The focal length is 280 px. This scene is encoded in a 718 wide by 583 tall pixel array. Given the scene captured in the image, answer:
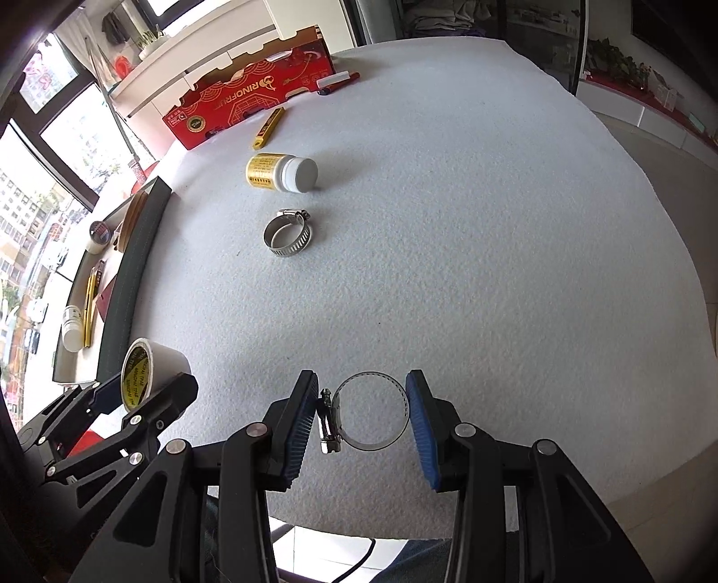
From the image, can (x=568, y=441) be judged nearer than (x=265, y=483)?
No

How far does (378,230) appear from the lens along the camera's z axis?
0.624ft

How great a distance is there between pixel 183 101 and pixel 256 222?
1.344ft

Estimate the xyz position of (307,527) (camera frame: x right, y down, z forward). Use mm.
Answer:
(-31, 125, 118)

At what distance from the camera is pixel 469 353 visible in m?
0.144

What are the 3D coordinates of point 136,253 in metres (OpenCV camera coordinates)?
(-0.264, -0.063, 0.239)

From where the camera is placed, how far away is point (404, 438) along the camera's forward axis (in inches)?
5.30

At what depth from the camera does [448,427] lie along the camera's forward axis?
76 millimetres

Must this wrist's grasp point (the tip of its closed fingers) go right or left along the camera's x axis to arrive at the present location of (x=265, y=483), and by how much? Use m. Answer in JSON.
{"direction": "left", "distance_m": 0.028}

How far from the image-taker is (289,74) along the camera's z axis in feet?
0.963

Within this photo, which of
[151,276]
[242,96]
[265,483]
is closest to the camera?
[265,483]

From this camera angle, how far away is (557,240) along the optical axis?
0.511ft

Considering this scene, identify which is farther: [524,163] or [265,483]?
[524,163]

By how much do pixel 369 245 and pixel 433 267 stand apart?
47 millimetres

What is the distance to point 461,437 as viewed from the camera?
7.0 centimetres

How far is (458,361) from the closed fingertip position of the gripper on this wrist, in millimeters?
54

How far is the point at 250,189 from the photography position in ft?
0.817

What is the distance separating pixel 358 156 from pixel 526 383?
0.228 meters

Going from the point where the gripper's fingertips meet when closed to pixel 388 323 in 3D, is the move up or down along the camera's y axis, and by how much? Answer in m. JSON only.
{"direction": "up", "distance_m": 0.027}

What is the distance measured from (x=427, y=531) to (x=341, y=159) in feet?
0.953

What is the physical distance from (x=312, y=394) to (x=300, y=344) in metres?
0.069

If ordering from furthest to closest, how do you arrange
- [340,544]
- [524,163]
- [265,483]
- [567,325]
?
1. [340,544]
2. [524,163]
3. [567,325]
4. [265,483]

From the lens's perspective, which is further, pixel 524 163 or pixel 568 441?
pixel 524 163

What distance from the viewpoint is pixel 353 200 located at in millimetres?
207

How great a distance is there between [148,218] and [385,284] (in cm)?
31.5

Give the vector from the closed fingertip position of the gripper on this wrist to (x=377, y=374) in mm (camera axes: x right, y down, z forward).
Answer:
(7, 1, 21)

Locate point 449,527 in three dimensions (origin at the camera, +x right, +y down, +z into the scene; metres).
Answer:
(0.045, 0.115, 0.105)
